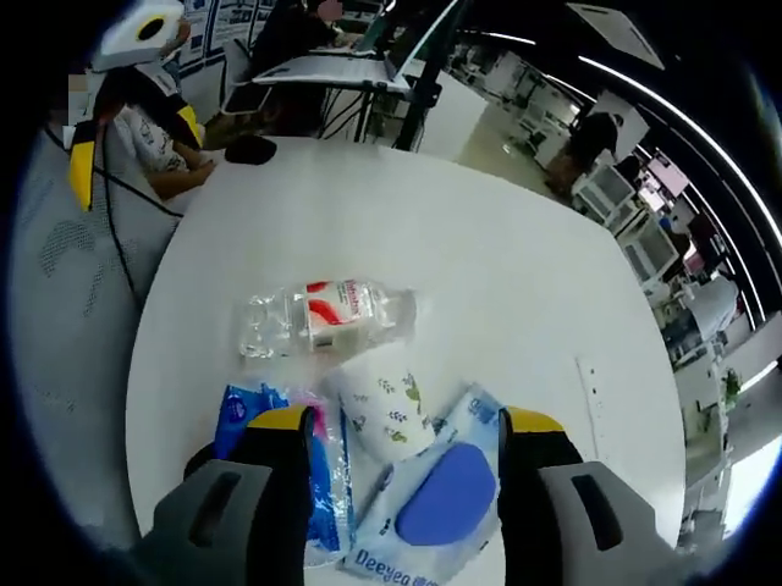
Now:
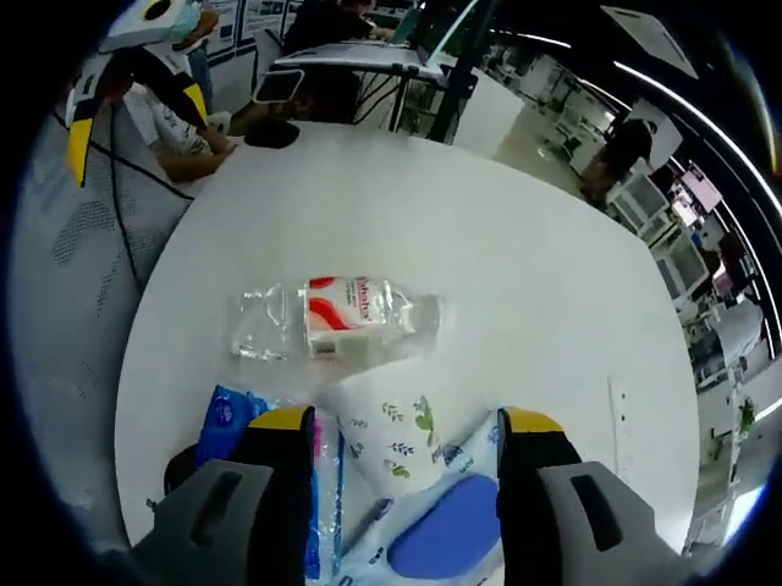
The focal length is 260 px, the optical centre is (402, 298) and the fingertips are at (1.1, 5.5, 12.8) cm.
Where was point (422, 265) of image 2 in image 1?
[397, 265]
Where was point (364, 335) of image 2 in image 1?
[355, 328]
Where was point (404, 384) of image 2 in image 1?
[394, 363]
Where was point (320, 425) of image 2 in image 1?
[324, 410]
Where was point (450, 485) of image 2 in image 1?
[440, 454]
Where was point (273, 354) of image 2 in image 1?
[276, 352]
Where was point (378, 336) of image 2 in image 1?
[365, 329]
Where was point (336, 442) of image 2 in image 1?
[338, 422]
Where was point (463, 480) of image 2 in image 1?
[451, 449]
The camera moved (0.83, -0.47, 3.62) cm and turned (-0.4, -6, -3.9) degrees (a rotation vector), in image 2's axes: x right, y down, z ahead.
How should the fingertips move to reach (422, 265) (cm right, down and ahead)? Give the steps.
Match in image 1: (397, 265)
Lens distortion: small
With the camera's turn undone = (397, 265) rotated by (0.4, 6, 3.9) degrees = (427, 264)
Parallax in x = 427 - 422 = 5 px, too small to triangulate
Depth by eye ≈ 26.7 cm
Right of the camera = (x - centre x) × depth / focal length = (422 - 402) × 26.7 / 260 = 2.1 cm
Down from the camera = (y - centre y) × depth / focal length = (265 - 298) × 26.7 / 260 = -3.4 cm
Offset = (right, down, depth) - fingertips = (2.1, -3.4, 26.7) - (1.1, 5.5, 12.8) = (1.0, -8.9, 13.9) cm
Would closing now pinch that exact spot? no
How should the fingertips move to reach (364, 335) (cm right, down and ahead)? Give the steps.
Match in image 1: (355, 328)
Lens distortion: small
With the camera's turn undone = (355, 328) rotated by (0.4, 6, 3.9) degrees = (381, 323)
Parallax in x = 381 - 364 = 17 px
Pixels from centre = 381 - 402 = -21 px
Depth = (focal length × move right - pixels from centre × move ahead) / parallax = (260 × 0.83 - (-21) × 3.62) / 17 = (215.8 - (-76.02)) / 17 = 291.82 / 17 = 17.2 cm
Right of the camera = (x - centre x) × depth / focal length = (364 - 402) × 17.2 / 260 = -2.5 cm
Down from the camera = (y - centre y) × depth / focal length = (335 - 298) × 17.2 / 260 = 2.4 cm
Offset = (right, down, depth) - fingertips = (-2.5, 2.4, 17.2) - (1.1, 5.5, 12.8) = (-3.6, -3.1, 4.4) cm
Would closing now pinch that exact spot? no
